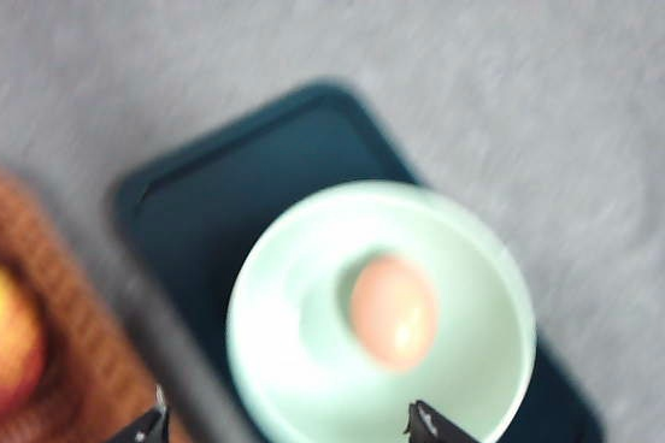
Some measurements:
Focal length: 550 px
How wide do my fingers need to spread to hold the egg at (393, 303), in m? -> I'd say 0.045 m.
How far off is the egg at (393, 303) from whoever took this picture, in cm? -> I'd estimate 27.4 cm.
